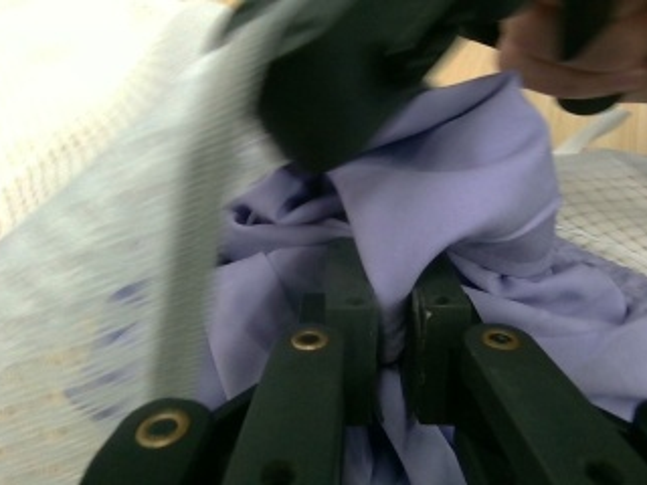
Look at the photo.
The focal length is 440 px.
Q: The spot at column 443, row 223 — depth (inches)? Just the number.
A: 3.4
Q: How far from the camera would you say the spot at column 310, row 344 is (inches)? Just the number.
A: 2.8
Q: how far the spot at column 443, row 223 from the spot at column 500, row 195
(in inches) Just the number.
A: 0.5
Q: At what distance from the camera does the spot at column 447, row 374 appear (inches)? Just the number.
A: 3.0
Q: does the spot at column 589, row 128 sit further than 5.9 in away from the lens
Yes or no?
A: Yes
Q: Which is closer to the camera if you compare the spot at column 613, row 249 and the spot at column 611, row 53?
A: spot at column 611, row 53
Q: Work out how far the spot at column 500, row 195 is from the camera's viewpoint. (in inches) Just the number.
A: 3.5
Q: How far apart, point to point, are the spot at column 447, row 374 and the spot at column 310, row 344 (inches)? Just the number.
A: 1.0
